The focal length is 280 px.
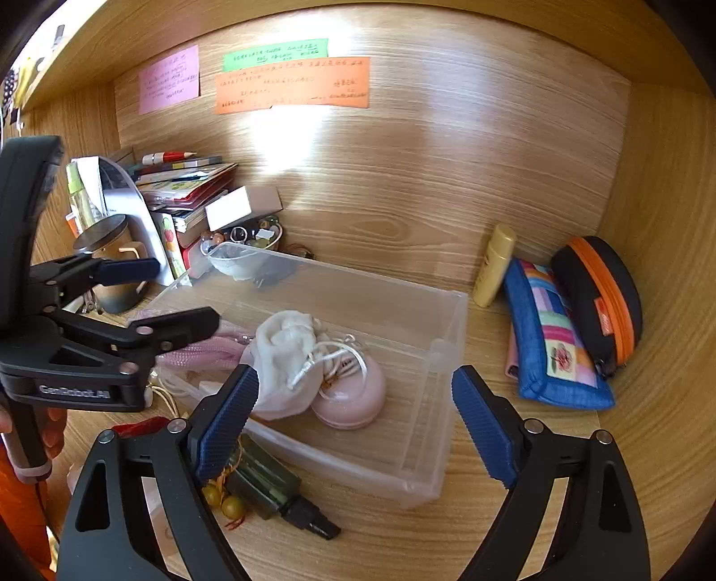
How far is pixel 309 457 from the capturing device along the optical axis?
12.3 cm

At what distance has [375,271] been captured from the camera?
38.2cm

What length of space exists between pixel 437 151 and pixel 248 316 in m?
0.285

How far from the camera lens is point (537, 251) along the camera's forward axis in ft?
0.997

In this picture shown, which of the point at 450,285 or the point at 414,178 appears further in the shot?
the point at 450,285

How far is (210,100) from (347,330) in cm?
36.0

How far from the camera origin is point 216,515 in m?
0.138

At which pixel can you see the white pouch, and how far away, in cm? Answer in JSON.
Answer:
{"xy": [282, 358], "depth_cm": 15.3}

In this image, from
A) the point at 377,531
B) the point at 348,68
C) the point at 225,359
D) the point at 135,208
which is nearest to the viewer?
the point at 377,531

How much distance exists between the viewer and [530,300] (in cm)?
24.0

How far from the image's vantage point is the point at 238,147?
0.314 m

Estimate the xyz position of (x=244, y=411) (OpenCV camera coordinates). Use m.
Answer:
(-0.041, 0.043, 0.091)

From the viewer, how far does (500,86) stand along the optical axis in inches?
7.85

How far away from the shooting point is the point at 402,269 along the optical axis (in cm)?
37.4

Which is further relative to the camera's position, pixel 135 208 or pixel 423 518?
pixel 135 208

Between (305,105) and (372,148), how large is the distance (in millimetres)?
98

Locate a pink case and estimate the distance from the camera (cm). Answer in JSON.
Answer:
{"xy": [354, 398], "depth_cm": 18.9}

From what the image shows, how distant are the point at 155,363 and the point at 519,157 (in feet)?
1.191

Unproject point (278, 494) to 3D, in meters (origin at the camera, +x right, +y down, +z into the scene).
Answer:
(-0.045, 0.119, 0.131)
